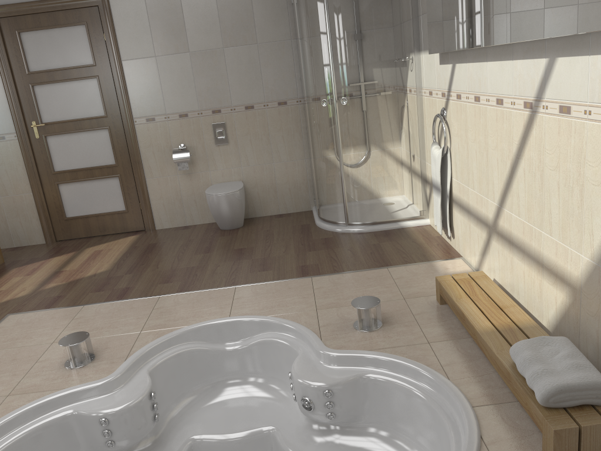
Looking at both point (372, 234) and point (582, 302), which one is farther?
point (372, 234)

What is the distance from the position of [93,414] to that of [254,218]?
9.48ft

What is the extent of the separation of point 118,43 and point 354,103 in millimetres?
2201

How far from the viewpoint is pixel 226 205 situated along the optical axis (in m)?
4.50

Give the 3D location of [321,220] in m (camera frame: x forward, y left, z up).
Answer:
(4.49, -0.18, 0.04)

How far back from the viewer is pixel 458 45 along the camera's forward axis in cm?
278

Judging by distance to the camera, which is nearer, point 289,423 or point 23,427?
point 23,427

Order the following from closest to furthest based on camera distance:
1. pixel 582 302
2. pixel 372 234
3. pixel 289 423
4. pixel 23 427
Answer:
pixel 582 302, pixel 23 427, pixel 289 423, pixel 372 234

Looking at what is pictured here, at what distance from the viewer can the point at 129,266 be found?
13.3ft

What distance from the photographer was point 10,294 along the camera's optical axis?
3778 mm

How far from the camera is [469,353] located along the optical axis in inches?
91.6

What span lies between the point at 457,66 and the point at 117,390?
2568 millimetres

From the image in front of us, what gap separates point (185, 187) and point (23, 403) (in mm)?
2821

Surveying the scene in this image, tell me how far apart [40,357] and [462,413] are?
2165 millimetres

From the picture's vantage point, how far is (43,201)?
4.91 m

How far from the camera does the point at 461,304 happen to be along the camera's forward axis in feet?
8.17

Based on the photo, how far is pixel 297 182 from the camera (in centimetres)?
496

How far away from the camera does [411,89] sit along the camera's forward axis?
3.91 m

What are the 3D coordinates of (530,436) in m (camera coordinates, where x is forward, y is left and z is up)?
(1.79, -0.79, -0.73)

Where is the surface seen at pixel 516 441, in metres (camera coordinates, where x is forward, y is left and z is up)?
(1.78, -0.74, -0.74)

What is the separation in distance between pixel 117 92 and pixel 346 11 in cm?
220

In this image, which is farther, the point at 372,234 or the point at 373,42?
the point at 372,234

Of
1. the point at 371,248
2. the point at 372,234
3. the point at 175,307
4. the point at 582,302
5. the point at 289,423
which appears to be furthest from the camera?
the point at 372,234
